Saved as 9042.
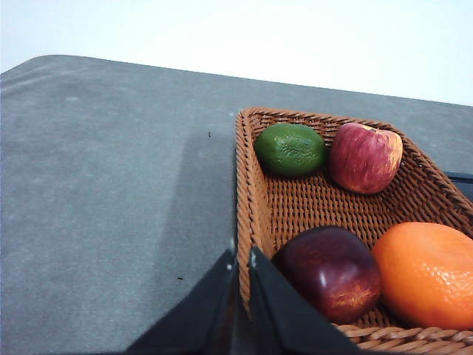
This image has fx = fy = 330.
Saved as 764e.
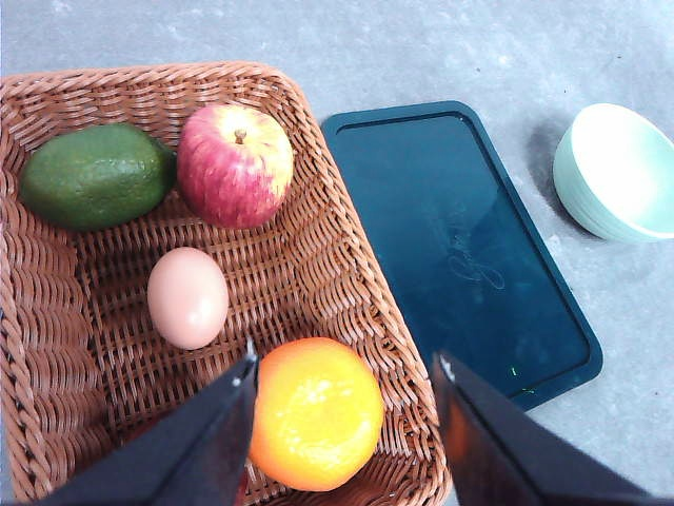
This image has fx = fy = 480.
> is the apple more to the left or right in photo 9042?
right
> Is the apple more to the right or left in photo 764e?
left
